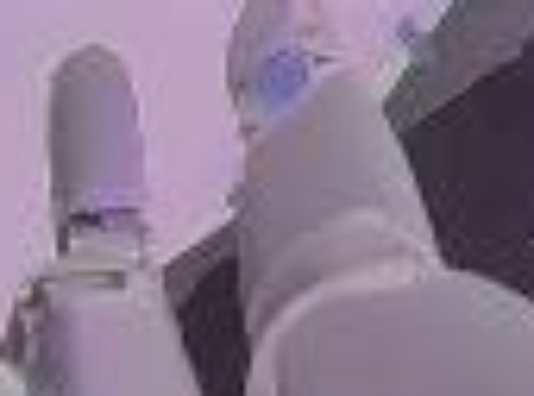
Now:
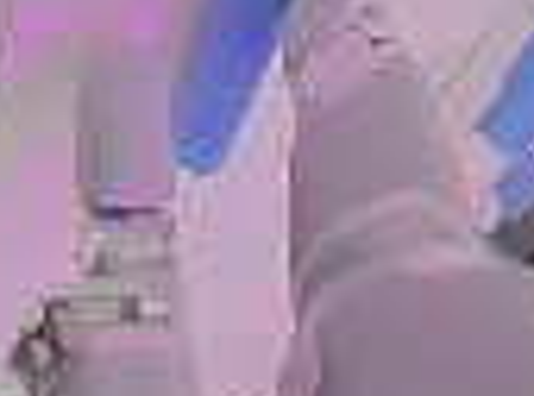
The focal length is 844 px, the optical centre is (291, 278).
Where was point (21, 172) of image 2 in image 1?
out of view
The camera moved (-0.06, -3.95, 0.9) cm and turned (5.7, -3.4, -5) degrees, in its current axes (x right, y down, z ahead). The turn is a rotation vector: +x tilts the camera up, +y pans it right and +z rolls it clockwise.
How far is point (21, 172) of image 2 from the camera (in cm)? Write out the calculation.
Same point in image 1: out of view, so can't triangulate
Depth ≈ 14.7 cm
